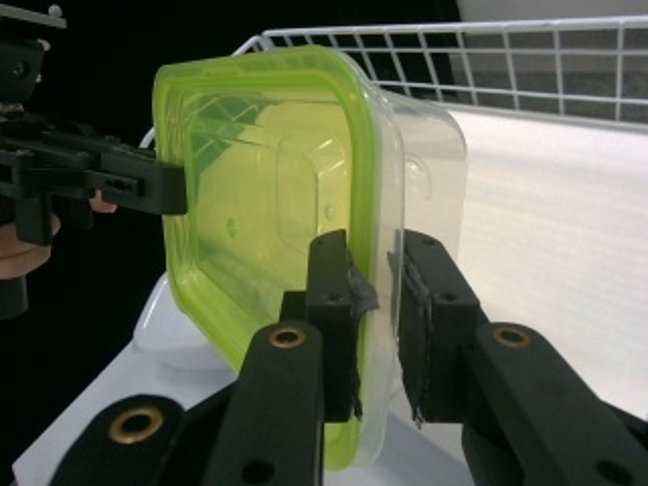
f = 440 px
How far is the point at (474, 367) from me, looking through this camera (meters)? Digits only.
0.069
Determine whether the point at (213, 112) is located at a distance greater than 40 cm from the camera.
No.
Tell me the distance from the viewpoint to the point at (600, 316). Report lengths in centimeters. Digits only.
33.3
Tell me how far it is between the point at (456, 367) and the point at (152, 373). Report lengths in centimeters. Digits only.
51.6
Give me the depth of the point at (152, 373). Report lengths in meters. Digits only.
0.522
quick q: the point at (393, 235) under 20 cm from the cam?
Yes.
